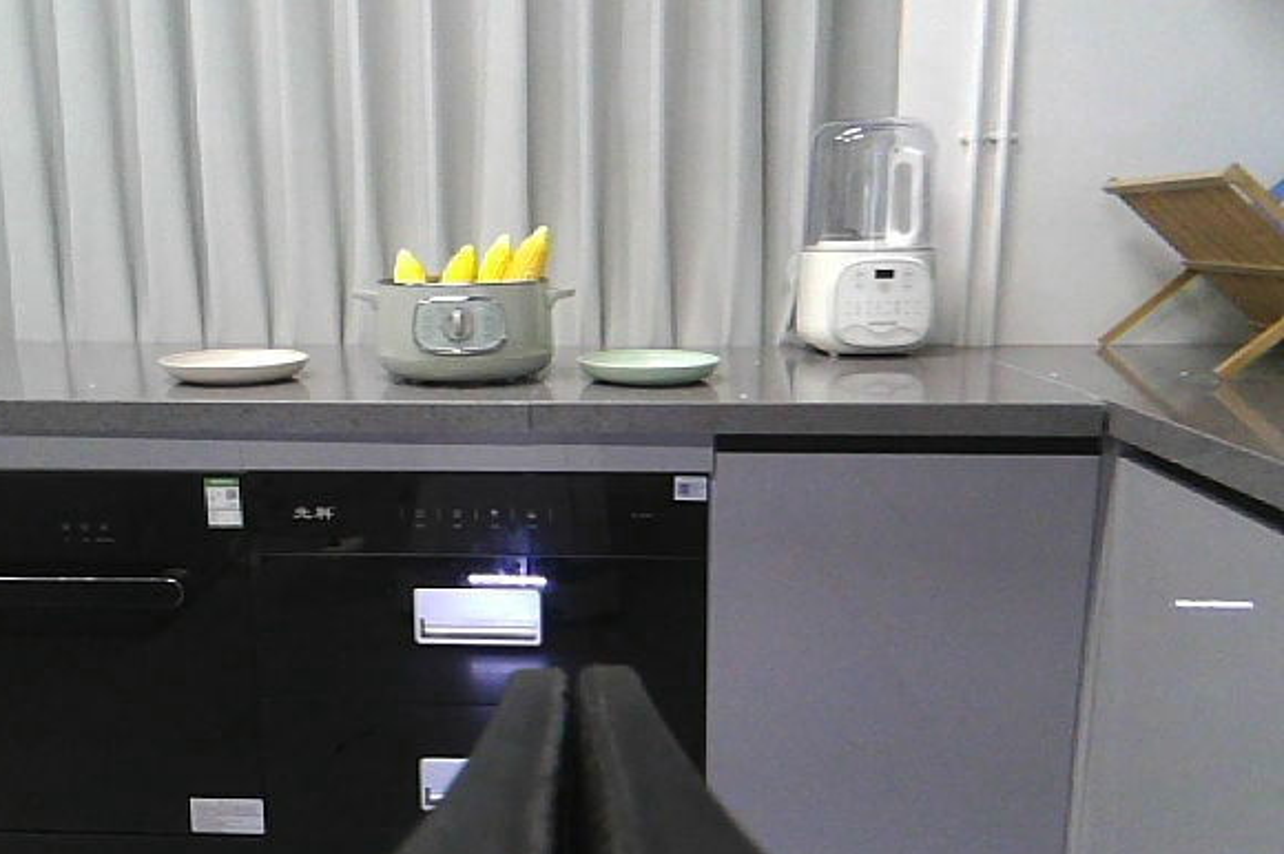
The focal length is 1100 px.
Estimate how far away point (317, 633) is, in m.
1.447
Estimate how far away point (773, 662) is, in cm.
142.6
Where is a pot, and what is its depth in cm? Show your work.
Position in the image: (446, 332)
Edges: (463, 284), (463, 381)
Apparent size = 381 - 284 = 97 px
True size: about 12.7 cm
Distance from the camera = focal length * true size / apparent size = 1100 * 12.7 / 97 = 144.0 cm
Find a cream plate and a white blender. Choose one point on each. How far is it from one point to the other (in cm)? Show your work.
Cream plate: pixel (193, 366), depth: about 149.0 cm
White blender: pixel (868, 259), depth: about 171.6 cm
Gap across the image: about 99.1 cm
Depth gap = 171.6 - 149.0 = 22.6 cm
Total distance = sqrt(gap across the image^2 + depth gap^2) = sqrt(99.1^2 + 22.6^2) = 101.6 cm
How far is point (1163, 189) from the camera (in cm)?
163.8
